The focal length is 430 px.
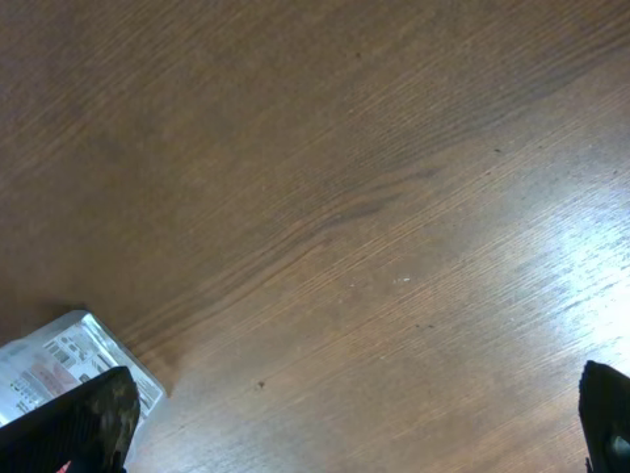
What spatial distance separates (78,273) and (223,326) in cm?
12.7

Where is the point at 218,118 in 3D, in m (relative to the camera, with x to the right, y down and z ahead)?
(-0.071, -0.087, 0.320)

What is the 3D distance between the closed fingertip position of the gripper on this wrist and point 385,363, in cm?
27.5

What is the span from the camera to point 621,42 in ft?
0.915

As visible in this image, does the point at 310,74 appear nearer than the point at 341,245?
Yes

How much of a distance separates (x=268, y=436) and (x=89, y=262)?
214 mm

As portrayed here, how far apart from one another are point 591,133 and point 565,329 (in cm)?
15.5

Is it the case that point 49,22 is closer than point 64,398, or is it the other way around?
point 64,398

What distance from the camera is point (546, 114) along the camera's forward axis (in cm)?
29.5

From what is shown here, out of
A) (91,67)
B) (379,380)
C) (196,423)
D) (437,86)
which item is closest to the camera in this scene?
(437,86)

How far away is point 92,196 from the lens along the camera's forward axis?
13.56 inches

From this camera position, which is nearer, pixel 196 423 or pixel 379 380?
pixel 379 380

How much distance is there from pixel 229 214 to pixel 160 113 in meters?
0.089

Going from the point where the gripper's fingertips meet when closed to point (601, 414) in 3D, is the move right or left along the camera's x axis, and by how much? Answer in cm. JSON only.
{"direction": "right", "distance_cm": 5.0}

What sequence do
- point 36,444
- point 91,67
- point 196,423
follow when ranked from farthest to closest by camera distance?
point 196,423, point 91,67, point 36,444

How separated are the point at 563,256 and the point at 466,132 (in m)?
0.125

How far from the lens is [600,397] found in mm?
79

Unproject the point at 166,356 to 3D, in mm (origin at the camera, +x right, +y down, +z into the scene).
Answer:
(-127, 103, 374)

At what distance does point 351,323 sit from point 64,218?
24.5 cm

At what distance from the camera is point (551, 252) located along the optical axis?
12.53 inches

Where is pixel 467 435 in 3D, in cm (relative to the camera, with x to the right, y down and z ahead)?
(13.4, 17.5, 36.4)

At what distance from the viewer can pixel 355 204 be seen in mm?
325

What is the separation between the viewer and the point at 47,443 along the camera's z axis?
0.211ft

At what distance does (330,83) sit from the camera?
306 mm

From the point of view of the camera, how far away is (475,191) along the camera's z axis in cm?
31.3

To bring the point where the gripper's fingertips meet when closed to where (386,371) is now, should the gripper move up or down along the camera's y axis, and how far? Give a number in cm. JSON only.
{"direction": "down", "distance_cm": 7.9}

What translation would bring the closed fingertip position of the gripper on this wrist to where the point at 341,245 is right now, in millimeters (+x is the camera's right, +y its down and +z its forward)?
(16, -28, 239)
